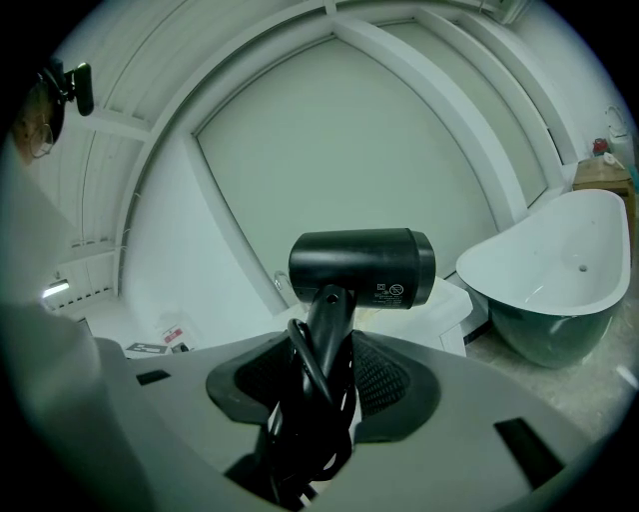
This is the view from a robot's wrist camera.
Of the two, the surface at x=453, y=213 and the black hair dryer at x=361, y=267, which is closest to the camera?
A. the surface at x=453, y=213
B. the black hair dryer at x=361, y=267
B
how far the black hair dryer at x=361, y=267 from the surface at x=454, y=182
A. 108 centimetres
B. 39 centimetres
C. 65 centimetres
A
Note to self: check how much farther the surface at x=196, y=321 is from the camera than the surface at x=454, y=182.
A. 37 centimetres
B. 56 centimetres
A
